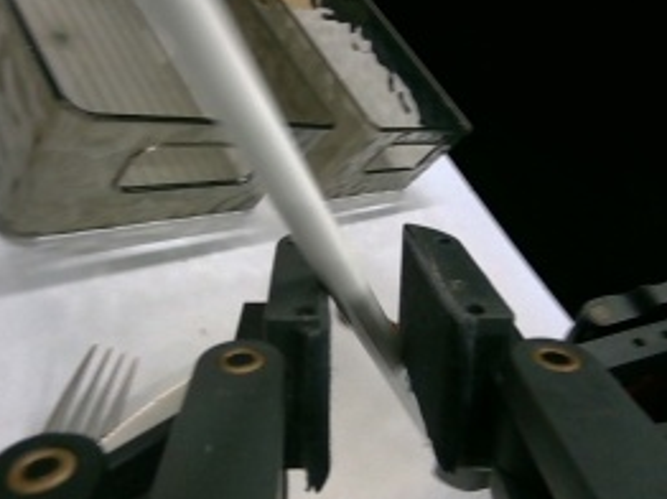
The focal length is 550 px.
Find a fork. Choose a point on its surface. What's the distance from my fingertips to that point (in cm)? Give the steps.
Where the fingertips would meet: pixel (364, 271), depth ≈ 11.4 cm
Fork: pixel (87, 413), depth ≈ 20.4 cm
Ahead = object depth − fingertip depth = 20.4 − 11.4 = 9.0 cm
Right of the fingertips ≈ -9.5 cm
Down from the fingertips ≈ 5.9 cm
Straight-line distance = √(ahead² + right² + down²) = √(9.0² + (-9.5)² + 5.9²) = 14.4 cm
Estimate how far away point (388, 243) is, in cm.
41.5
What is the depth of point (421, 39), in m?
1.118
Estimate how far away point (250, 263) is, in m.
0.308
